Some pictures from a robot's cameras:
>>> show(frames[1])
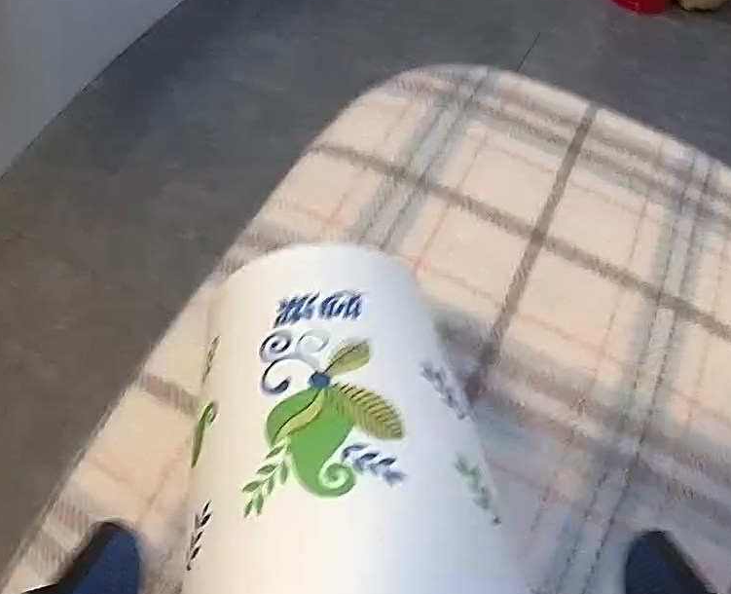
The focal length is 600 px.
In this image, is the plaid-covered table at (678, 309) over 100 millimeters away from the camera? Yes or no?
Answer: Yes.
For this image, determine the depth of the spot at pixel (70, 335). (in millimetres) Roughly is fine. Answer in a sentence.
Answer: The camera is separated from the spot at pixel (70, 335) by 781 millimeters.
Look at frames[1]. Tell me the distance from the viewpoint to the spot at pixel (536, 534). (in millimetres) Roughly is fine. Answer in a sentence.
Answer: The camera is separated from the spot at pixel (536, 534) by 137 millimeters.
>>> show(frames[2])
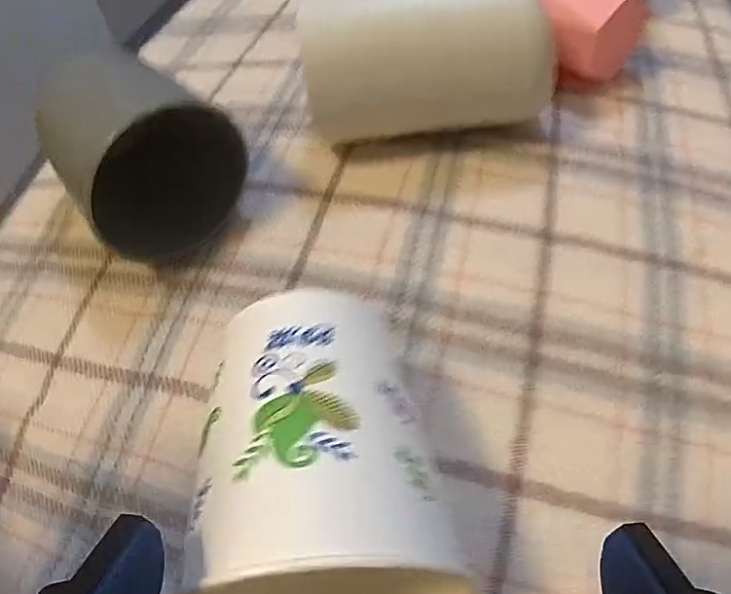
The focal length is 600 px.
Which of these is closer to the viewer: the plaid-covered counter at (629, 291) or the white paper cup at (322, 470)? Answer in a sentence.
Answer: Out of the plaid-covered counter at (629, 291) and the white paper cup at (322, 470), closest to the camera is the white paper cup.
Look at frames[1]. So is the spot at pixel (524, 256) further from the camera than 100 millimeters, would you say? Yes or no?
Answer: Yes.
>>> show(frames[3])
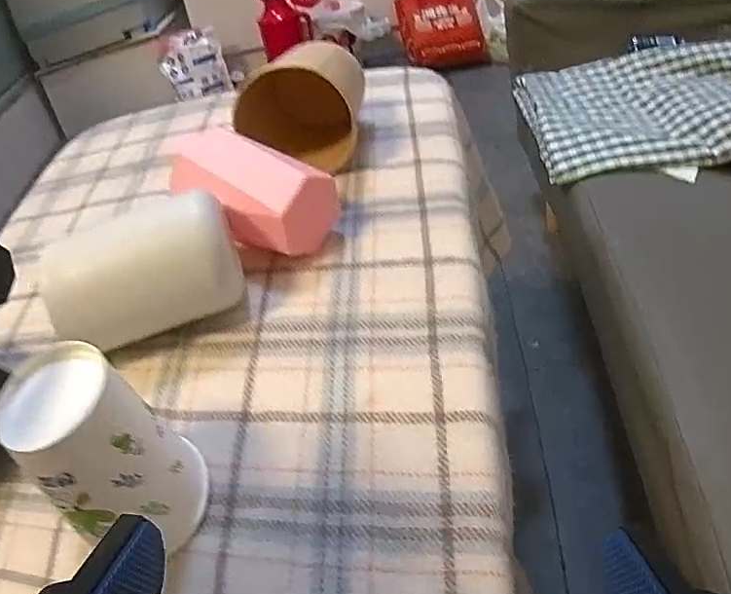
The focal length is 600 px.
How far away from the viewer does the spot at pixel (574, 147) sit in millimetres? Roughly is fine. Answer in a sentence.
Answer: The camera sees the spot at pixel (574, 147) at a depth of 759 millimeters.
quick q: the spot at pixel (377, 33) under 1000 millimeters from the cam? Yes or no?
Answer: No.
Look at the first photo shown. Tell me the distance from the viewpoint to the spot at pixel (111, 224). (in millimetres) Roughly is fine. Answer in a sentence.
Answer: The spot at pixel (111, 224) is at a depth of 877 millimeters.
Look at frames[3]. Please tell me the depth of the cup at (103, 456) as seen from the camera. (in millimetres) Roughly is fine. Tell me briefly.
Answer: The depth of the cup at (103, 456) is 201 millimeters.
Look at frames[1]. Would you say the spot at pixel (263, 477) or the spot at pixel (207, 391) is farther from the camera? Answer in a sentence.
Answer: From the camera's viewpoint, the farther of the spot at pixel (263, 477) and the spot at pixel (207, 391) is the spot at pixel (207, 391).
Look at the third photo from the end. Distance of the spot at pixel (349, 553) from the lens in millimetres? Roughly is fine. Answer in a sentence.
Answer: The camera is separated from the spot at pixel (349, 553) by 79 millimeters.
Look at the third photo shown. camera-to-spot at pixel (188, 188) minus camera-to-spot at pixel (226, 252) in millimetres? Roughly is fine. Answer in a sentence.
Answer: The difference in camera distance, the spot at pixel (188, 188) minus the spot at pixel (226, 252), is 61 millimeters.
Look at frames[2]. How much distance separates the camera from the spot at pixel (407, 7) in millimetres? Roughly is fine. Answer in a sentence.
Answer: From the look of it, the spot at pixel (407, 7) is 226 millimeters from the camera.
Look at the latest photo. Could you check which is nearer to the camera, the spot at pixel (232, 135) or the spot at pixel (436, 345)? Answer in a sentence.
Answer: For the spot at pixel (232, 135) versus the spot at pixel (436, 345), closer to the camera is the spot at pixel (436, 345).
